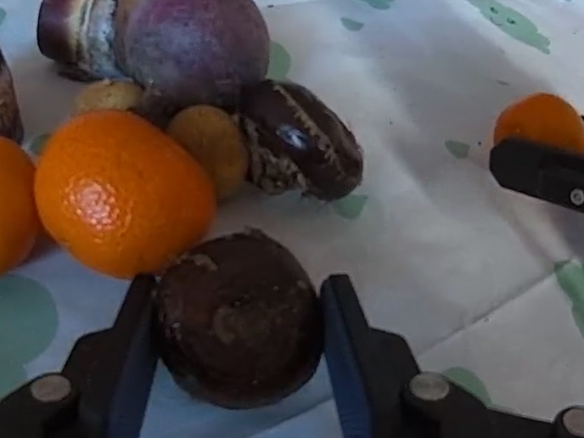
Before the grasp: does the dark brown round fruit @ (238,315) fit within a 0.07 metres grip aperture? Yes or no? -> yes
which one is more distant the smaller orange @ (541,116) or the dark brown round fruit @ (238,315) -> The smaller orange is the farther one.
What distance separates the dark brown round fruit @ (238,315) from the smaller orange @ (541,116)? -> Roughly 13.0 centimetres.
